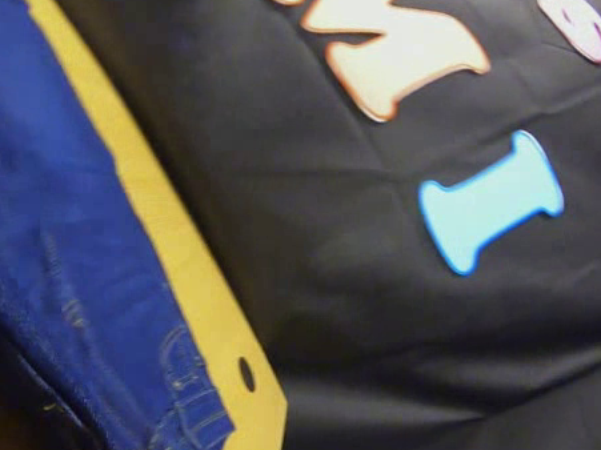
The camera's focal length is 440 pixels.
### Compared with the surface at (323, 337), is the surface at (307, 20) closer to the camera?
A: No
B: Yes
B: Yes

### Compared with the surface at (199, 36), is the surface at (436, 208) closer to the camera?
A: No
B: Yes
A: No

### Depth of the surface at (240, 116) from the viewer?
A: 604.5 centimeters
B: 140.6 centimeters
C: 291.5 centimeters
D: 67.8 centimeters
D: 67.8 centimeters

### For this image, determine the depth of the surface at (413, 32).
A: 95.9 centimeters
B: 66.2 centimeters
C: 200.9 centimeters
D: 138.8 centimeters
B: 66.2 centimeters

